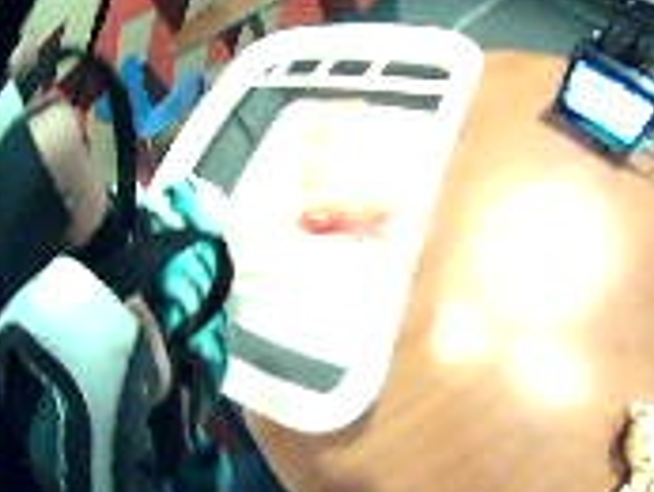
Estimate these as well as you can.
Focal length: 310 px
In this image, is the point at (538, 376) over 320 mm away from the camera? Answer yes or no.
no
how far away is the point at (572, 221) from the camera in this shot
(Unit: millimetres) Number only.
241
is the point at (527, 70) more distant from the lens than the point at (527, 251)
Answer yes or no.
yes
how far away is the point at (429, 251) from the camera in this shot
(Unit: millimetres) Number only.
295
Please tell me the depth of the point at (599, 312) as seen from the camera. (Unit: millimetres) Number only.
204
